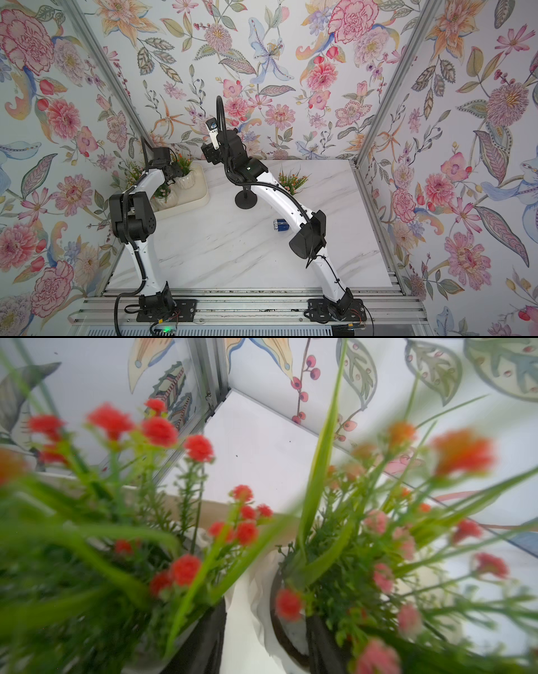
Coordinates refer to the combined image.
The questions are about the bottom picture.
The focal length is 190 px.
(1) Would you say the point at <159, 354> lies more than 0.09m from where the camera is?
Solution: yes
(2) Where along the depth axis is the point at <98, 403>, counting from the camera? Use meters.
Solution: 0.17m
(3) Not the pixel distance, the real one: how far is the point at <256, 415> from the point at <98, 403>? Use meters.
Solution: 0.17m
(4) I'm wondering how far the point at <300, 385> is from the point at <159, 354>. Use meters.
Solution: 0.16m
(5) What is the depth value of the point at <256, 415>? Use meters.
Solution: 0.25m
(6) I need to know which is nearer the camera, the point at <208, 404> or the point at <239, 409>.
Solution: the point at <239, 409>
